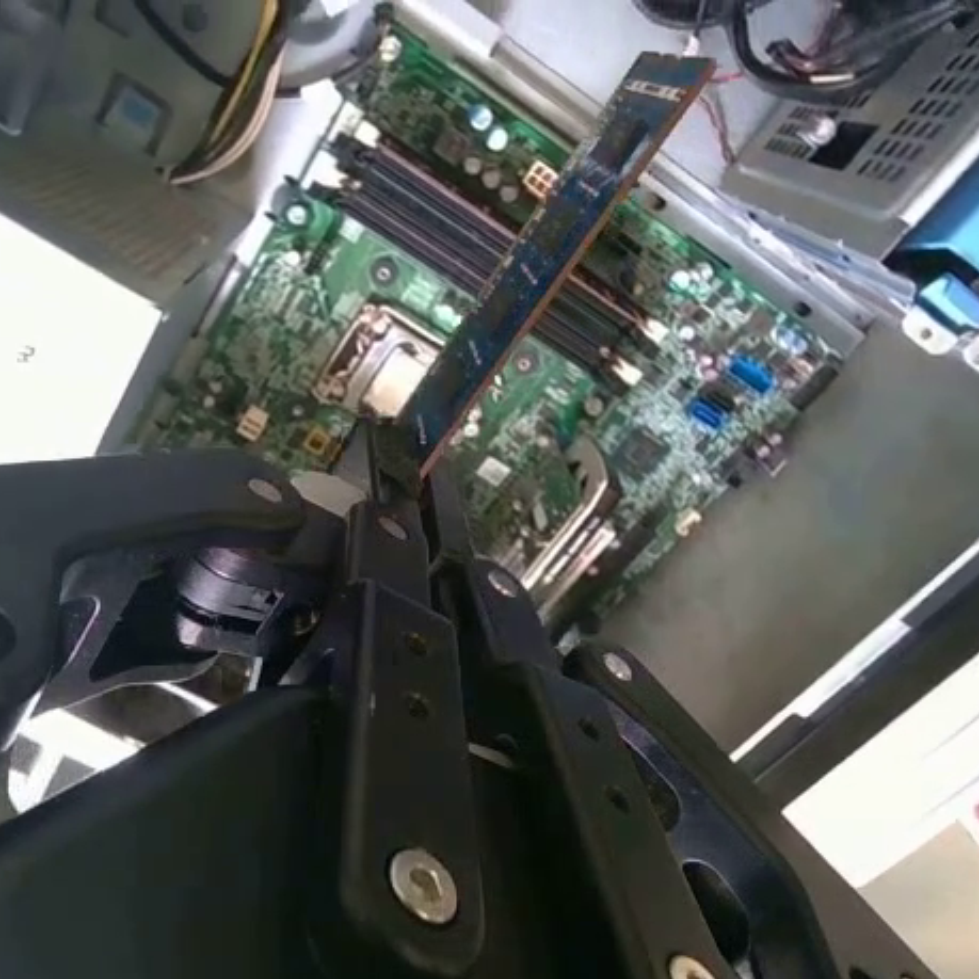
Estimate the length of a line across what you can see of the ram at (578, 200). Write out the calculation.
True size ≈ 7.7 cm
Endpoints: (412, 434), (682, 55)
Size in the image = √((682 - 412)² + (434 - 55)²) = 465 px
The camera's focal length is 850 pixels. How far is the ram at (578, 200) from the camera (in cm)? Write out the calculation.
Depth = focal length × true size / size in the image = 850 × 7.7 / 465 = 14.1 cm
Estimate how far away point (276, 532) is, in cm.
11.0
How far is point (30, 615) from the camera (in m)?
0.073
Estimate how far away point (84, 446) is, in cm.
25.0
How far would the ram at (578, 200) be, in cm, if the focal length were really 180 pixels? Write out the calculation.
Depth = focal length × true size / size in the image = 180 × 7.7 / 465 = 3.0 cm
